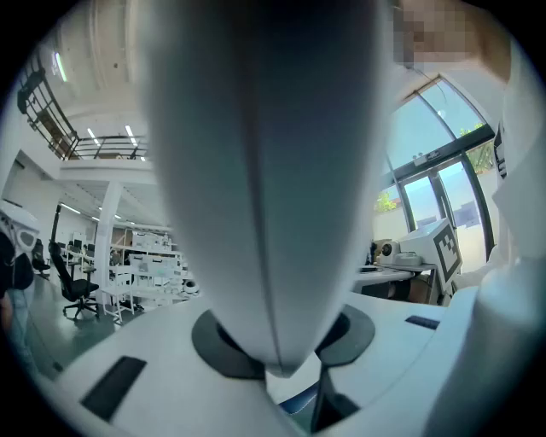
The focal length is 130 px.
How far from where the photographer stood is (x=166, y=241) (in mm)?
2020
